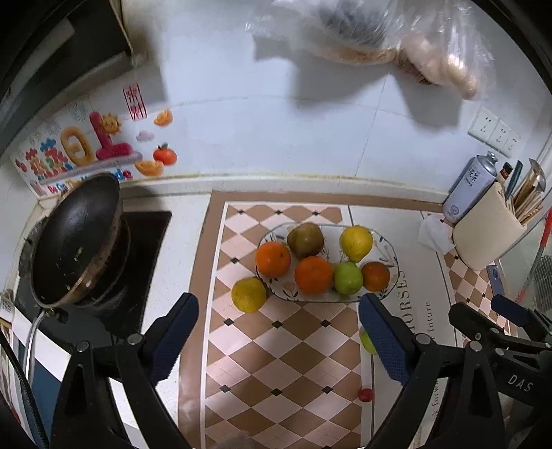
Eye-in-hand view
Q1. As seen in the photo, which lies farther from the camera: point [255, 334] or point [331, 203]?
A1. point [331, 203]

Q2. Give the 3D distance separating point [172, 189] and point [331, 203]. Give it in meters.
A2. 0.398

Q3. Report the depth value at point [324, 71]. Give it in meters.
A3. 0.270

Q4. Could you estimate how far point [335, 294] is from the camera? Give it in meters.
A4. 0.347

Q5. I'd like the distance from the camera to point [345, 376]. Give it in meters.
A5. 0.286

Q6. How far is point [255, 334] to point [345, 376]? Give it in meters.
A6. 0.172

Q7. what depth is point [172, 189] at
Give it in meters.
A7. 0.487

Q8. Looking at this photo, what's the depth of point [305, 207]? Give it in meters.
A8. 0.480

